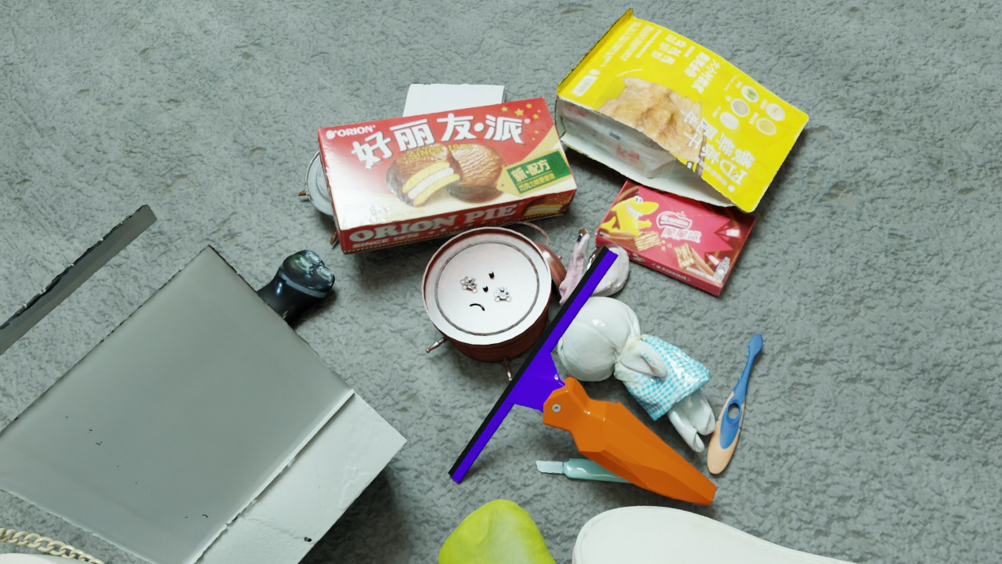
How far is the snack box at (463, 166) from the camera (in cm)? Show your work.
Endpoints: (329, 194), (565, 155)
Actual size: about 23.8 cm
Apparent size = sqrt((565 - 329)^2 + (194 - 155)^2) = 239 px
Focal length: about 720 px
Distance = focal length * actual size / apparent size = 720 * 23.8 / 239 = 71.7 cm
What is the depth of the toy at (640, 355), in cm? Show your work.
Endpoints: (569, 261), (703, 451)
Actual size: about 20.6 cm
Apparent size = sqrt((703 - 569)^2 + (451 - 261)^2) = 232 px
Distance = focal length * actual size / apparent size = 720 * 20.6 / 232 = 63.9 cm
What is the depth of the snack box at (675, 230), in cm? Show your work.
Endpoints: (609, 208), (737, 261)
Actual size: about 13.7 cm
Apparent size = sqrt((737 - 609)^2 + (261 - 208)^2) = 139 px
Distance = focal length * actual size / apparent size = 720 * 13.7 / 139 = 71.0 cm
